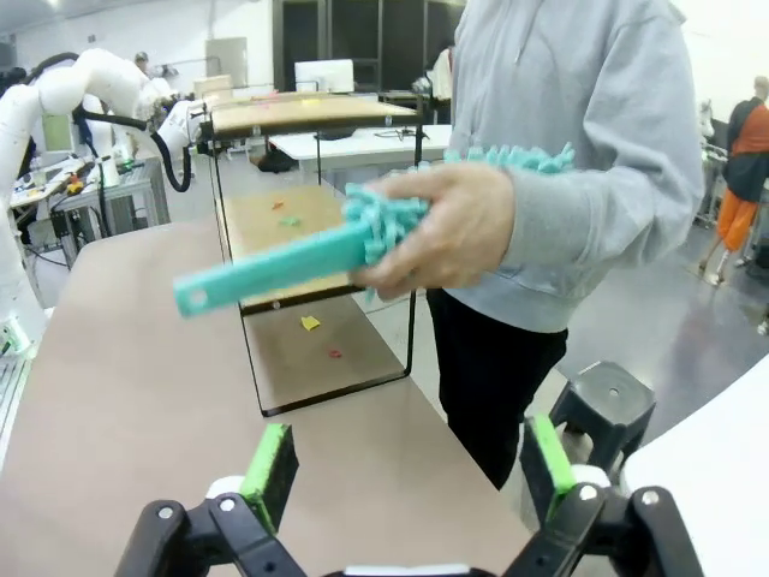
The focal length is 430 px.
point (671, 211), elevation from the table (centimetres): 28.0
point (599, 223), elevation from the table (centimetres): 27.7
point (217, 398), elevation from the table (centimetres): 0.0
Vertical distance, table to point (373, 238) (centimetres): 27.6
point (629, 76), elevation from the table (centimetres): 40.8
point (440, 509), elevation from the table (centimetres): 0.0
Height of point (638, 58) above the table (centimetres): 43.2
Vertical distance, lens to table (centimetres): 40.3
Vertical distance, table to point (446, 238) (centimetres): 27.8
